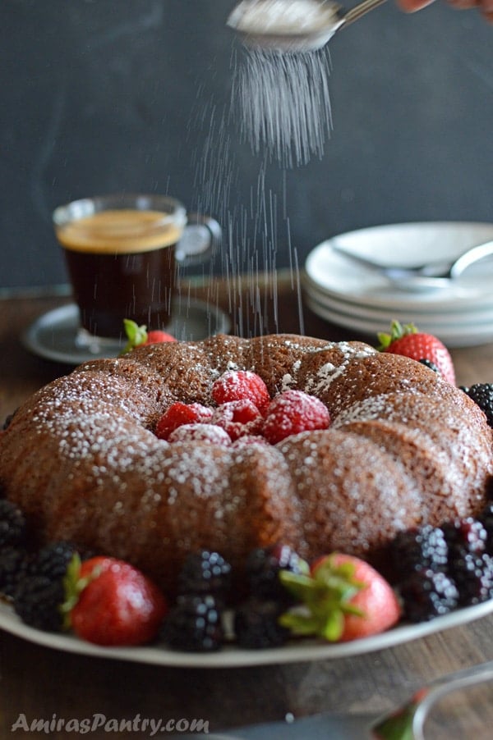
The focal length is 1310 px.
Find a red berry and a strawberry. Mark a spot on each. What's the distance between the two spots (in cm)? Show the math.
Red berry: pixel (117, 604), depth ≈ 47.6 cm
Strawberry: pixel (340, 600), depth ≈ 46.1 cm
Difference across the image ≈ 8.0 cm
Depth difference = 47.6 - 46.1 = 1.5 cm
Straight-line distance = sqrt(difference across the image^2 + depth difference^2) = sqrt(8.0^2 + 1.5^2) = 8.1 cm
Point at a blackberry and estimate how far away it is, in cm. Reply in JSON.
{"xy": [270, 570], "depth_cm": 47.9}
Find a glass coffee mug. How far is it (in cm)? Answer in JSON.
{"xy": [130, 258], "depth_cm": 85.0}
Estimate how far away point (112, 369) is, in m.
0.638
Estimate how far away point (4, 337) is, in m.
0.918
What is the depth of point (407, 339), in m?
0.696
